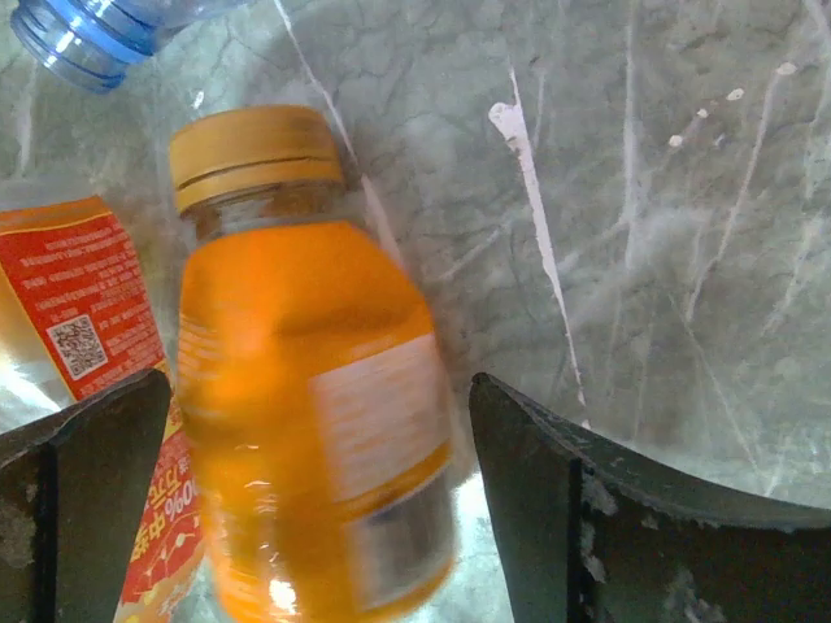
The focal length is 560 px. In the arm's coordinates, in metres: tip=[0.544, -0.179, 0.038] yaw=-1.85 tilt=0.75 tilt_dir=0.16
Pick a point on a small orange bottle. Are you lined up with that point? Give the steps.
Small orange bottle: at (312, 388)
Spot straight below the gripper: (317, 380)
Offset right in the picture ≈ 0.012 m
Offset up in the picture ≈ 0.011 m
Picture right, in the arm's axes = (cos(yaw), sin(yaw)) = (cos(-1.85), sin(-1.85)) = (-0.276, -0.961)
Picture up, in the arm's axes = (-sin(yaw), cos(yaw)) = (0.961, -0.276)
Move = offset right · picture right + offset up · picture up = 0.012 · (-0.276, -0.961) + 0.011 · (0.961, -0.276) = (0.007, -0.015) m
Target = tip + move = (0.544, -0.179) + (0.007, -0.015) = (0.551, -0.194) m
Distance to move = √(0.007² + (-0.015)²) = 0.017 m
Lined up (within 0.02 m)? 0.017 < 0.02, so yes
